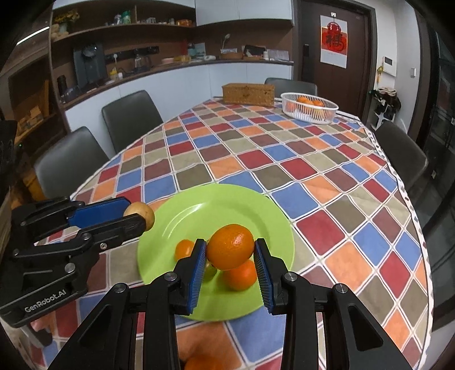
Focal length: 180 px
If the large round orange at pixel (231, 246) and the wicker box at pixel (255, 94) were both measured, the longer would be the wicker box.
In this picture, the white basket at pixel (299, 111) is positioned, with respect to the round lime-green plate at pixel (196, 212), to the right.
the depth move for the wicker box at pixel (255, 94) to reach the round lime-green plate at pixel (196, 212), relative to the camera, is closer
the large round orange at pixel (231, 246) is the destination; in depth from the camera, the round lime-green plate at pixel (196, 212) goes closer
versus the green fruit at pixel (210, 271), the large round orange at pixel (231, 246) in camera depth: closer
